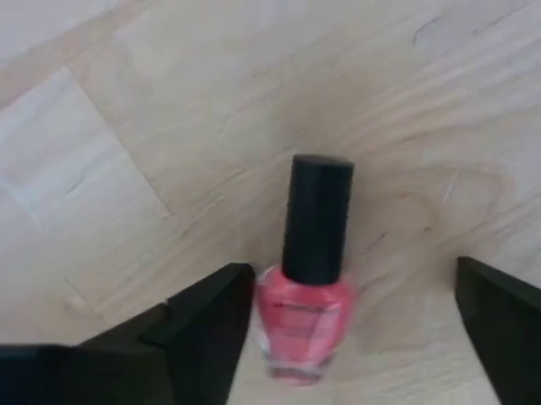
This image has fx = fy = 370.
Q: How far do I shift left or right to line up with the pink nail polish bottle located at (306,321)?
A: 1.3 centimetres left or so.
Q: The black cap located at (318,219), left or right of the fingertips, and how much?
A: Approximately 1.0 centimetres left.
Q: Estimate the vertical offset, in the gripper's own frame, from the end-effector axis to the black cap located at (318,219).
A: Just 2.4 centimetres up.
Q: Camera distance of the black cap located at (318,219)?
A: 8.4 centimetres or so.
